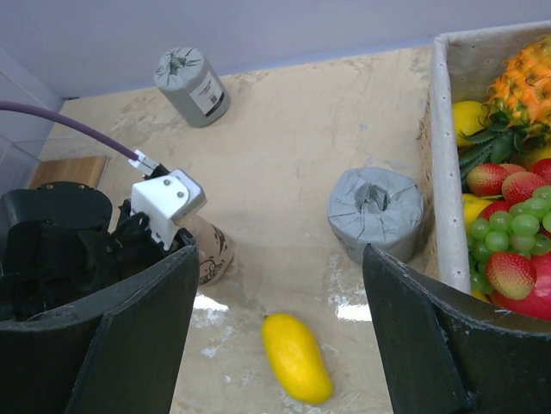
### Suppose the grey roll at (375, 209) moved straight down the image without any sideways drift. Would it end up in the right half of the frame?
(a) yes (b) no
a

### Looking from the camera, on which side of the grey roll would you fail to find the yellow fruit at (291, 348), right or left?
(a) left (b) right
b

